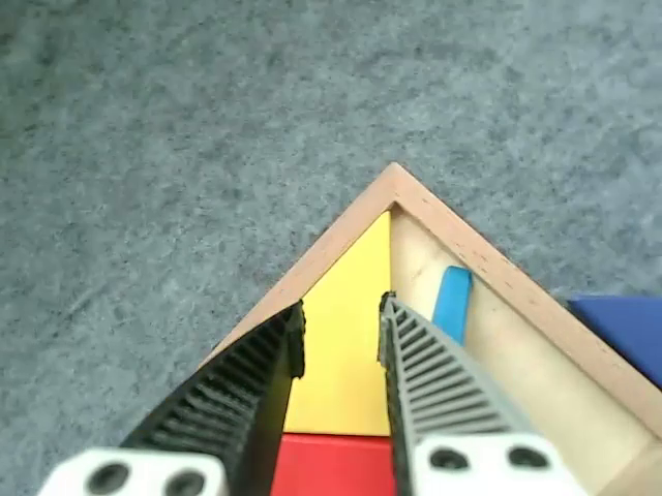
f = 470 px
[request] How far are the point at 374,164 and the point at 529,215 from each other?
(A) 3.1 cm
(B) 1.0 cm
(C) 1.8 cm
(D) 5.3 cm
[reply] D
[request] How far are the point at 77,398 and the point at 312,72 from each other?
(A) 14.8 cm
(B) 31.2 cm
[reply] A
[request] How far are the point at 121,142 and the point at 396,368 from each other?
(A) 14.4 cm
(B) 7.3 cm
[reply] A
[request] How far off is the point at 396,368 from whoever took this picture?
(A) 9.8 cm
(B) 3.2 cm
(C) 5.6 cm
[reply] A
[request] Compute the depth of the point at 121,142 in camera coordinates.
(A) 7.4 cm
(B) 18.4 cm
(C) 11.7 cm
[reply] B
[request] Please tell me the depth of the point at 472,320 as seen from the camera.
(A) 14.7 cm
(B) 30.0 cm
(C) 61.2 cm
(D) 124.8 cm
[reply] A
